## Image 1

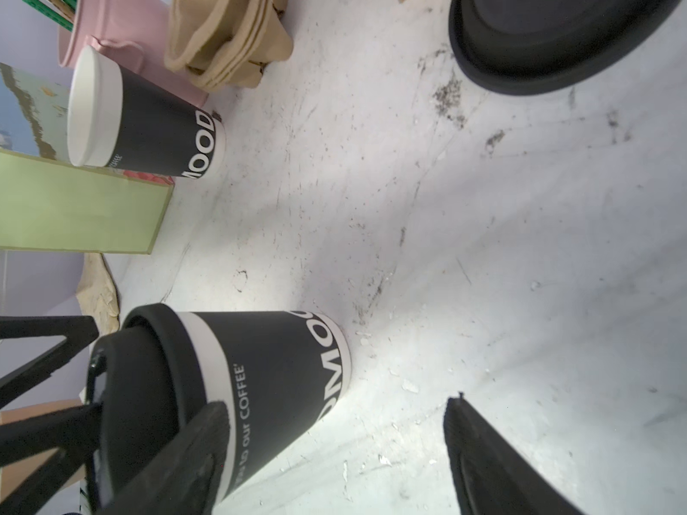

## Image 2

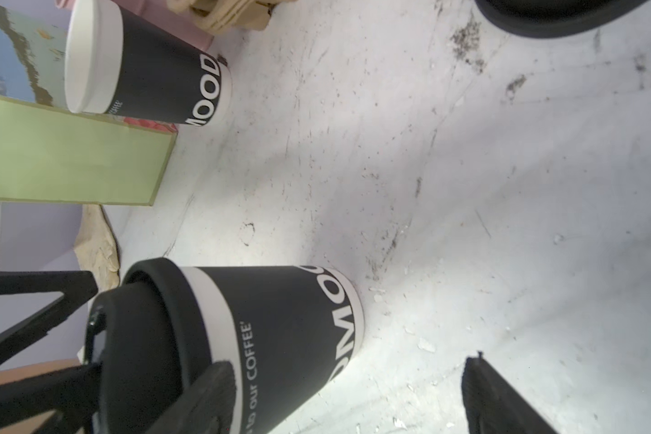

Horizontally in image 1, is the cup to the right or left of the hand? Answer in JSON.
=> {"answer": "left"}
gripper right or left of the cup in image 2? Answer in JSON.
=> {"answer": "right"}
